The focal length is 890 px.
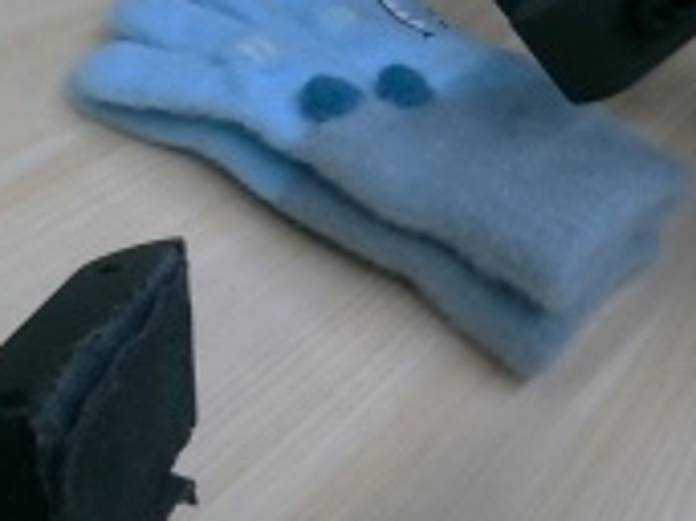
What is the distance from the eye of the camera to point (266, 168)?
19.0 cm

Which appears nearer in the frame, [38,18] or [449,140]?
[449,140]

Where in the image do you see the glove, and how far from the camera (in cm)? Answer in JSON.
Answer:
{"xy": [409, 160], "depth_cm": 18.1}

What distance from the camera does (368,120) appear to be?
0.186 meters

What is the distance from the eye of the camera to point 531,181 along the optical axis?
179 mm

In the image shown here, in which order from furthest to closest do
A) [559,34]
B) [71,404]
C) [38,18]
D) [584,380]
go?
[38,18]
[584,380]
[559,34]
[71,404]

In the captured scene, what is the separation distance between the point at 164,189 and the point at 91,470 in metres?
0.122

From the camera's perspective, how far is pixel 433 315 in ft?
0.611

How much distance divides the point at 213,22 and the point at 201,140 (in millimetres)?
34

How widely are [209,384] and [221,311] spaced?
17 mm

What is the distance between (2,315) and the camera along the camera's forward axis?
165 mm

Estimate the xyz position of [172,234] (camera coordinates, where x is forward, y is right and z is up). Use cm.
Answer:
(18.5, -3.5, 0.6)

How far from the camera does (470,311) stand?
0.582 feet

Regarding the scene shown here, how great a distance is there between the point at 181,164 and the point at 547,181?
0.261 feet

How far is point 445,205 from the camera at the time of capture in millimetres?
176

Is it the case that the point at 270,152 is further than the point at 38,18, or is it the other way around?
the point at 38,18

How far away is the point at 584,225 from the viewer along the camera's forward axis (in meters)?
0.172

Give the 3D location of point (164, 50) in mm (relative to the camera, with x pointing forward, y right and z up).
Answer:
(203, -41, 48)
